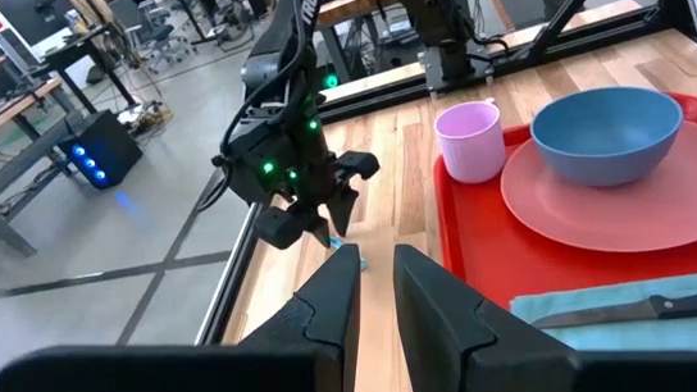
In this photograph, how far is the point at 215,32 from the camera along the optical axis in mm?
5847

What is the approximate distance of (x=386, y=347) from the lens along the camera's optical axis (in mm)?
454

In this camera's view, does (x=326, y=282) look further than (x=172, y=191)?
No

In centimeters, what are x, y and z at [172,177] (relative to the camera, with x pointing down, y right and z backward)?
(-14.4, -135.7, -316.7)

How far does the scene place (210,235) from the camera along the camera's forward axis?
7.738ft

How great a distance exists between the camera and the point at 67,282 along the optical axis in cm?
253.4

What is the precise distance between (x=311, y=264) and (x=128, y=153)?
3478 millimetres

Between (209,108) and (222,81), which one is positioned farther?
(222,81)

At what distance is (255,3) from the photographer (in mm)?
5981

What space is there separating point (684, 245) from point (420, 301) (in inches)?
18.42

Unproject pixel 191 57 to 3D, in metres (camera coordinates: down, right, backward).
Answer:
(-1.984, -2.240, -5.850)

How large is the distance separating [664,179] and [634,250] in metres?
0.130

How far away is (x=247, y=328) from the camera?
1.786ft

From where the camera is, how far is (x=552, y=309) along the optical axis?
0.409 metres

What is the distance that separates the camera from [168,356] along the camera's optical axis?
0.035m

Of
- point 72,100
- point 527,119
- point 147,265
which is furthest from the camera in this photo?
point 72,100

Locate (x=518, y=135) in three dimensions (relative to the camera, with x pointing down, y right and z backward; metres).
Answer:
(-0.092, 0.257, -0.629)

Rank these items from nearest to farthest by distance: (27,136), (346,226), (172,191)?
1. (346,226)
2. (172,191)
3. (27,136)

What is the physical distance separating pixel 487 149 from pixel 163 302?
6.390 feet

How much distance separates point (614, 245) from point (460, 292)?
0.436 metres

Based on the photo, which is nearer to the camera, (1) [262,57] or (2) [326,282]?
(2) [326,282]

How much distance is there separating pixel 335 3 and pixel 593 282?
5.517 feet

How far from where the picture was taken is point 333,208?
0.565 metres
